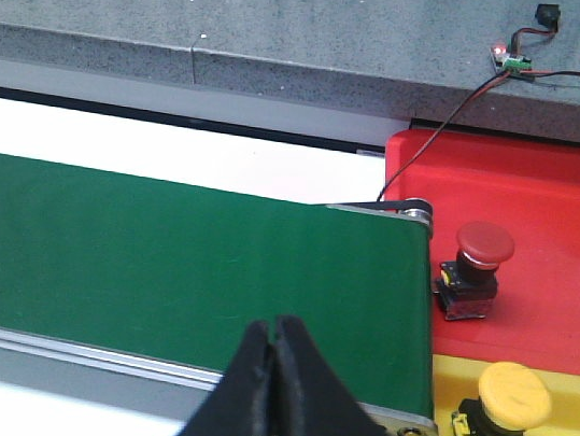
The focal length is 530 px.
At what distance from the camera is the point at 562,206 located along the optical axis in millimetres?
521

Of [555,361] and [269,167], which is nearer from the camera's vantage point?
[555,361]

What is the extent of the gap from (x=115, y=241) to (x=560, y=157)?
0.419 m

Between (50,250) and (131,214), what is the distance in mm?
59

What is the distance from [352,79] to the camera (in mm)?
497

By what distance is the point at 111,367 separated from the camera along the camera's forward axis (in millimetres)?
307

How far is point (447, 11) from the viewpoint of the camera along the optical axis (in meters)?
0.607

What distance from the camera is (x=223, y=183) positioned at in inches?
20.34

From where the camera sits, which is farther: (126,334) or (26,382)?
(26,382)

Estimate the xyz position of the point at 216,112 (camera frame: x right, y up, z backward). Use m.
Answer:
(-0.079, 0.113, -0.567)

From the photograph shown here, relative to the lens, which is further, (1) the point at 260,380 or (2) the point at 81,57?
(2) the point at 81,57

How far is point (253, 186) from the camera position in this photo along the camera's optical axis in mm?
515

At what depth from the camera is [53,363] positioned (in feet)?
1.065

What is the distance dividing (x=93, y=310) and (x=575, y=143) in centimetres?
46.0

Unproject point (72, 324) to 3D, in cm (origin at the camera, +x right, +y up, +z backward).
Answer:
(-12.9, -6.3, -31.1)

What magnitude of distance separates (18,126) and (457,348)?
0.486 metres

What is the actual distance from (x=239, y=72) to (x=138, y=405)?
314mm

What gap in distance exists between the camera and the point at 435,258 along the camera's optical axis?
46.3 cm

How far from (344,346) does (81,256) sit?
18.0cm

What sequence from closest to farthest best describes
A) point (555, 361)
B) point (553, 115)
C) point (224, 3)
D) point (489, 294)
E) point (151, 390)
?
1. point (151, 390)
2. point (555, 361)
3. point (489, 294)
4. point (553, 115)
5. point (224, 3)

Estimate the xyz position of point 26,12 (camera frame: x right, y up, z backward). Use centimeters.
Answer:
(-27.1, 21.1, -53.9)

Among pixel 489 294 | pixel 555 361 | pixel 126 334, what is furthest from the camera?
pixel 489 294

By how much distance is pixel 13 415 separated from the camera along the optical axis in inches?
13.42
